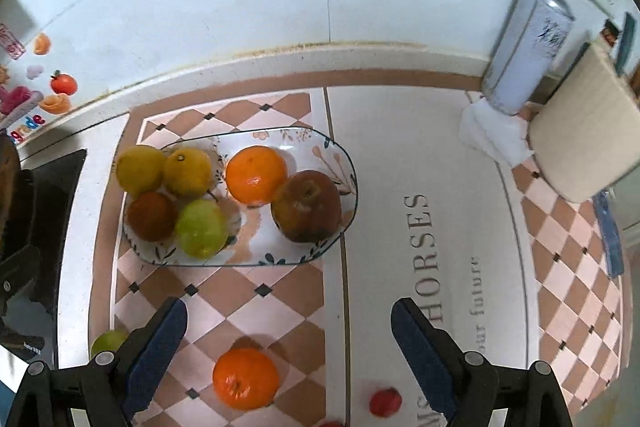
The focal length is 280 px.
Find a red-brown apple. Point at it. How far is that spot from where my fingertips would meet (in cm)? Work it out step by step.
Where the fingertips would meet: at (291, 300), depth ≈ 12.9 cm
Red-brown apple: at (306, 207), depth ≈ 23.5 cm
Forward = object depth − fingertip depth = 23.5 − 12.9 = 10.6 cm
Right of the fingertips ≈ 1.4 cm
Down from the fingertips ≈ -5.1 cm
Distance = √(forward² + right² + down²) = √(10.6² + 1.4² + (-5.1)²) = 11.8 cm
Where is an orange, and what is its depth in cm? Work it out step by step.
Position in the image: (256, 173)
Opposite edges: (236, 200), (272, 149)
Apparent size = √((272 − 236)² + (200 − 149)²) = 62 px
True size ≈ 6.3 cm
Depth = focal length × true size / apparent size = 280 × 6.3 / 62 = 28.5 cm
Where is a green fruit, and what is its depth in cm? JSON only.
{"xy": [201, 227], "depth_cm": 25.3}
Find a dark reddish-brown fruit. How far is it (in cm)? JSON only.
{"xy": [151, 216], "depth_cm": 26.8}
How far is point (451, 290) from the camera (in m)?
0.253
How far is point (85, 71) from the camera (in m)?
0.307
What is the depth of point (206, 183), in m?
0.290
